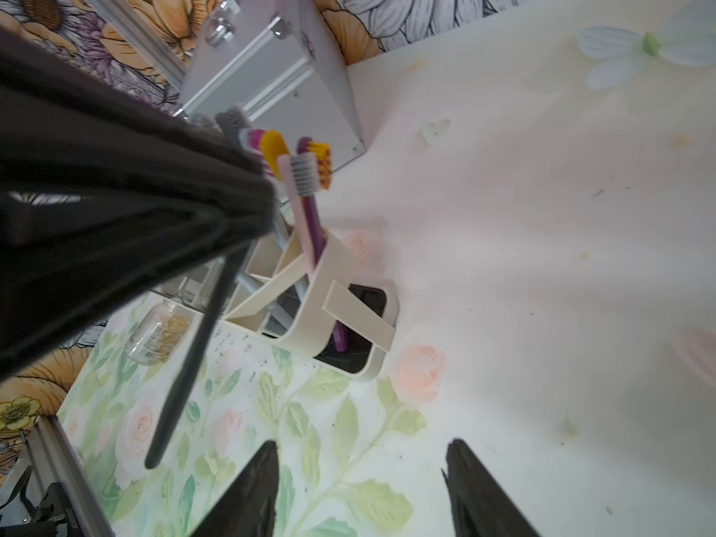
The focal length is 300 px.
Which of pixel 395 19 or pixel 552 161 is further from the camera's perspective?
pixel 395 19

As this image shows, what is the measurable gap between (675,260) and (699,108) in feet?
0.40

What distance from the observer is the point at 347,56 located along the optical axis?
20.96 inches

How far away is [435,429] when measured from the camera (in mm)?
222

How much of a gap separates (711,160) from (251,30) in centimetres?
40.4

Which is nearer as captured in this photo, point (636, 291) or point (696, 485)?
point (696, 485)

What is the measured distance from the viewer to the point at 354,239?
0.35 meters

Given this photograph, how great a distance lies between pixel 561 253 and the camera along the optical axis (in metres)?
0.23

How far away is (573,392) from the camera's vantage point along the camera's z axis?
19.1cm

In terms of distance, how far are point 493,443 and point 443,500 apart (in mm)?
50

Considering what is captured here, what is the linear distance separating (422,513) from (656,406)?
0.518ft

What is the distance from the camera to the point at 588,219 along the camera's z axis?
0.23 meters

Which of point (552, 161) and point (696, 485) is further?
point (552, 161)

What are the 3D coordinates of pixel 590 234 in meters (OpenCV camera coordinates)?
(0.177, -0.024, 0.226)

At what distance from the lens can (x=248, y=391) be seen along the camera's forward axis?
33.5 cm

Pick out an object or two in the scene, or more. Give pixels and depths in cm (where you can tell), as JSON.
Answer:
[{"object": "black toothbrush", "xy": [190, 357]}, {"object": "toothbrush holder", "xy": [339, 269], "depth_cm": 20.9}, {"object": "small clear bottle", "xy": [158, 334]}]

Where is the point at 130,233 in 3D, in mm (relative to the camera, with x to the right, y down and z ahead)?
(-48, -7, 65)

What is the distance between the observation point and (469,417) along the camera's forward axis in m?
0.21
